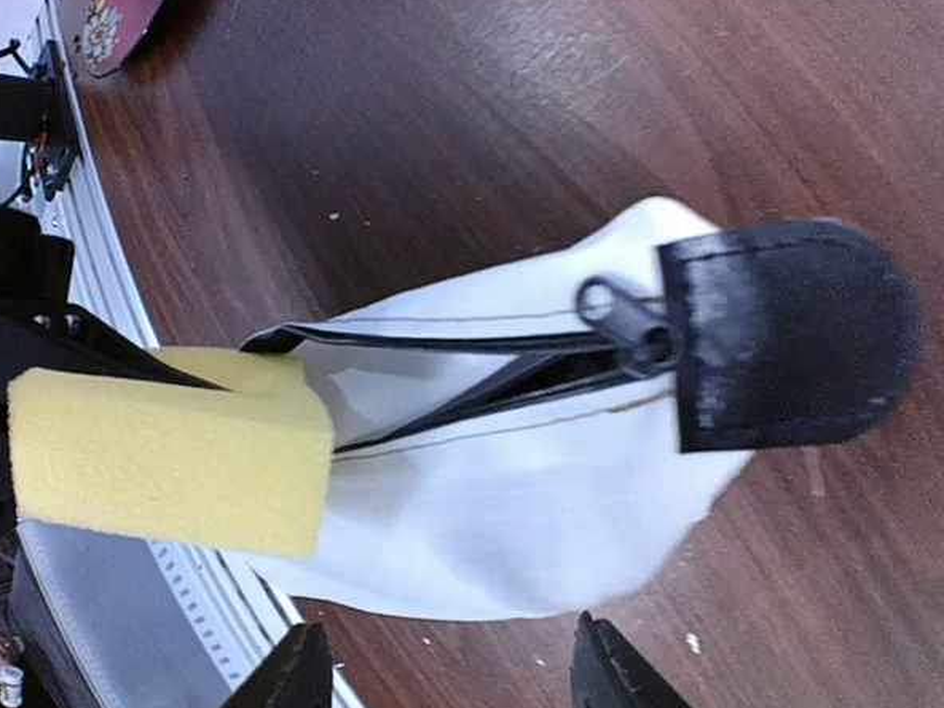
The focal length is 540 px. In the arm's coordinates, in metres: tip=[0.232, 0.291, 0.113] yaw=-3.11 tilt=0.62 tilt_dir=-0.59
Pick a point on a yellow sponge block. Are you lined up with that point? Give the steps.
Yellow sponge block: pixel (149, 460)
Where the gripper would land if lowered vertically: (594, 497)
Gap right in the picture: about -0.053 m
Gap up in the picture: about 0.036 m
Picture right, in the arm's axes = (cos(yaw), sin(yaw)) = (cos(-3.11), sin(-3.11)) = (-1.000, -0.032)
Picture up, in the arm's axes = (-sin(yaw), cos(yaw)) = (0.032, -1.000)
Move = gap right * picture right + gap up * picture up = -0.053 * (-1.000, -0.032) + 0.036 * (0.032, -1.000) = (0.054, -0.034) m
New position = tip + move = (0.232, 0.291) + (0.054, -0.034) = (0.286, 0.257) m
Length of the move = sqrt(0.054^2 + (-0.034)^2) = 0.064 m
Lined up (within 0.02 m)? 0.064 >= 0.02, so no
